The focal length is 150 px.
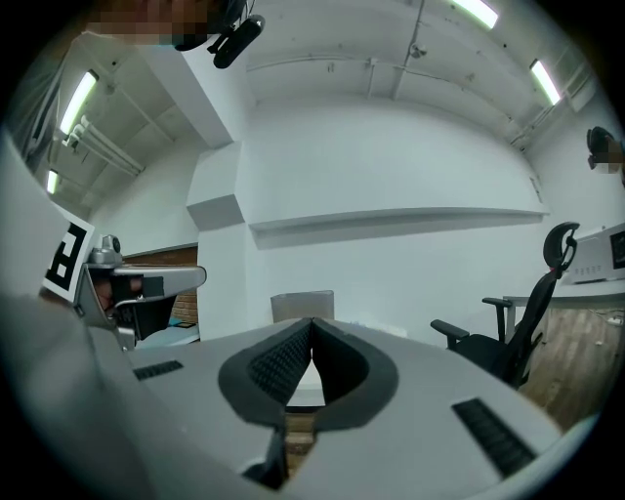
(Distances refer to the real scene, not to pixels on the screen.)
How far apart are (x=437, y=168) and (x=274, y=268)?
1.61 meters

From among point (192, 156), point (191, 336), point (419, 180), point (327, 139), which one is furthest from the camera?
point (192, 156)

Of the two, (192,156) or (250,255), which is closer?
(250,255)

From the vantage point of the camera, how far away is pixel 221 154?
892 mm

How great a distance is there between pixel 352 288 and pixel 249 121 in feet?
6.12

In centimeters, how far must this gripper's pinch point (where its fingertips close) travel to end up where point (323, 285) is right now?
91.4

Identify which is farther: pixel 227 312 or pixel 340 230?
pixel 340 230

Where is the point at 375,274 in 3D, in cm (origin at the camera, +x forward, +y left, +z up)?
(98.4, -44.7, -18.1)

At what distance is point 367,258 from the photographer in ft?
3.32

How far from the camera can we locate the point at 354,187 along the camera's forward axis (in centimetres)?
95.3

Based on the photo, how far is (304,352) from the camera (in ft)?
0.30

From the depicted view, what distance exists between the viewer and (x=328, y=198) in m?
0.95

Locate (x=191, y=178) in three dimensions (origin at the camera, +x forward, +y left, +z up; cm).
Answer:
(113.7, 118.9, 70.4)

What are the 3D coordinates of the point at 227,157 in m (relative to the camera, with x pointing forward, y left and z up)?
(0.877, 0.613, 0.661)

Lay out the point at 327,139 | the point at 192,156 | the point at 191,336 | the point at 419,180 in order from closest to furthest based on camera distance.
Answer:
the point at 191,336
the point at 419,180
the point at 327,139
the point at 192,156

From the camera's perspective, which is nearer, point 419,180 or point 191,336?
point 191,336

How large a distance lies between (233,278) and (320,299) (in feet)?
1.80

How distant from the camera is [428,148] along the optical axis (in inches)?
39.79

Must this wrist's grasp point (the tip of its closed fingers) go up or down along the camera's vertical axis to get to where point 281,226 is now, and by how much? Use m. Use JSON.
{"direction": "up", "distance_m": 0.220}

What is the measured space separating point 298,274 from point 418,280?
2.936ft

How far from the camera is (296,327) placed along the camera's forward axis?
91mm

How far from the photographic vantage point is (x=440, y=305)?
89.6cm

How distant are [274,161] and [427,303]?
5.270ft

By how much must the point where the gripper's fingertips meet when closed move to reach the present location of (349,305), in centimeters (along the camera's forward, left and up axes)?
(84.9, -26.0, -33.0)

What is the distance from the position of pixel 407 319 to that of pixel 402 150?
136.6 centimetres

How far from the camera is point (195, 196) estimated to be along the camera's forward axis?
2.699 ft

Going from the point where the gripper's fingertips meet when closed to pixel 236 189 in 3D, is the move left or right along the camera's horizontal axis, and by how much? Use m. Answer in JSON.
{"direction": "left", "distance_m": 0.461}
